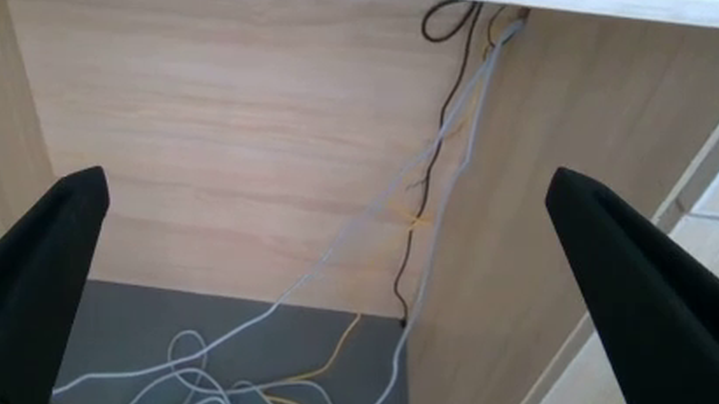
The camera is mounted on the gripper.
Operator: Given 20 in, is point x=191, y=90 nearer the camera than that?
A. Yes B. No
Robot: B
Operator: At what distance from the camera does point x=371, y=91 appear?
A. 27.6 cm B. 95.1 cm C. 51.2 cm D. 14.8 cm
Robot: B
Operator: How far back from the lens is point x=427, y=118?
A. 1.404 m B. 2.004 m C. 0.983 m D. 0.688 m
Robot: C
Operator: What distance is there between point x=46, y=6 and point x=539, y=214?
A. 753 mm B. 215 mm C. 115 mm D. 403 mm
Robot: A
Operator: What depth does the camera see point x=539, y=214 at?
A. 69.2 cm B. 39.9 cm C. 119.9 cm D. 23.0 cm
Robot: A
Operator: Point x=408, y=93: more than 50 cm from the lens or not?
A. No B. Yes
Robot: B
